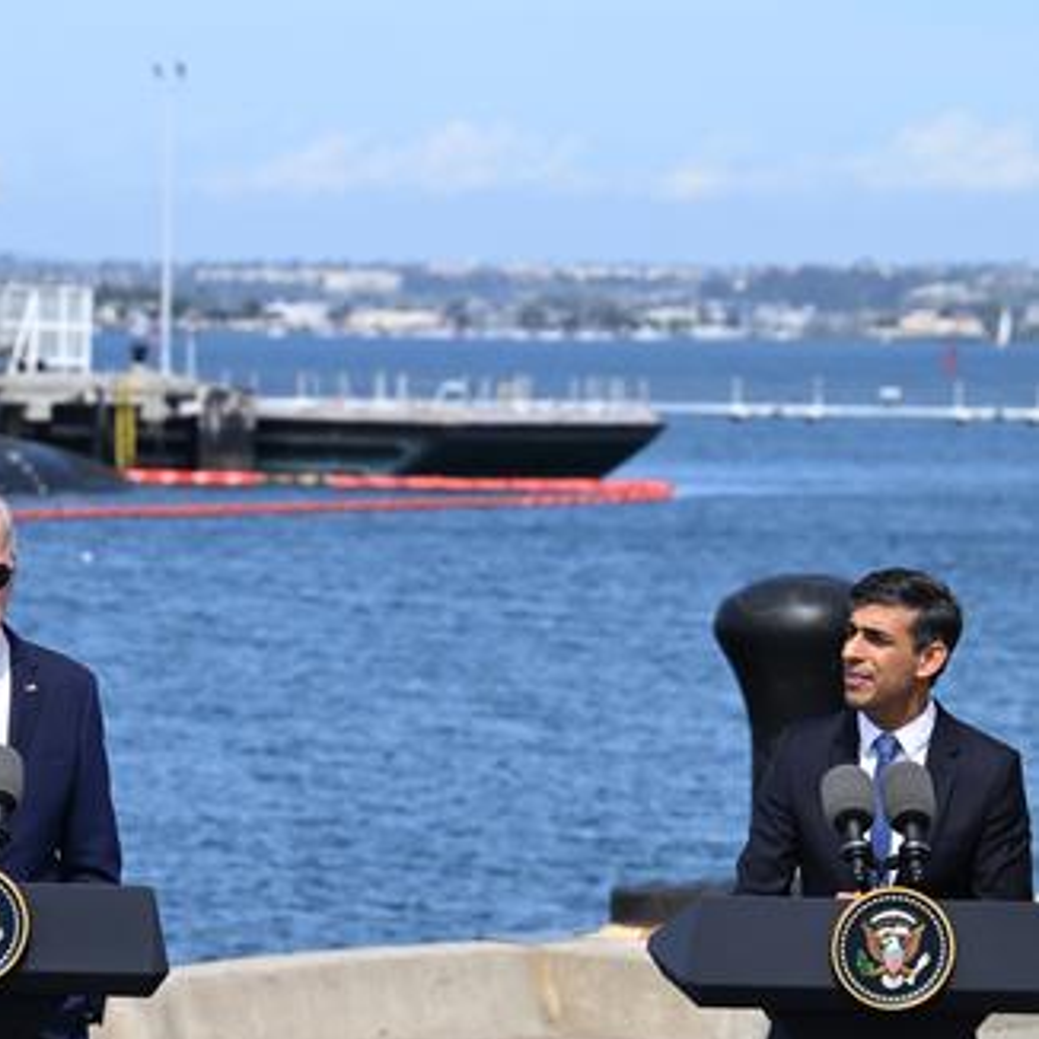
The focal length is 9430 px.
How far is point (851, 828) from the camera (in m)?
16.469
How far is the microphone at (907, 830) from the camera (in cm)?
1626.6
